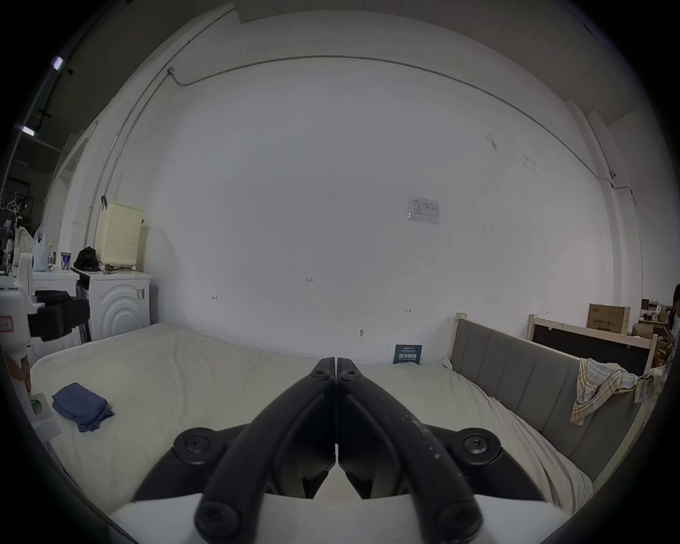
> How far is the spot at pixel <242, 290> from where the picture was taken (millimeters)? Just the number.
1168
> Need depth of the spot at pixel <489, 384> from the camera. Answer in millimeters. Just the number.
624
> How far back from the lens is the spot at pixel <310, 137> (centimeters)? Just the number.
118.8
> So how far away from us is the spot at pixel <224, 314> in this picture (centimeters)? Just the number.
116.2
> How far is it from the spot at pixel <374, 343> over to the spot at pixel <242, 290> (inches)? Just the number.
34.8
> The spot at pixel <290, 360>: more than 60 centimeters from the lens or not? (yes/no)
yes
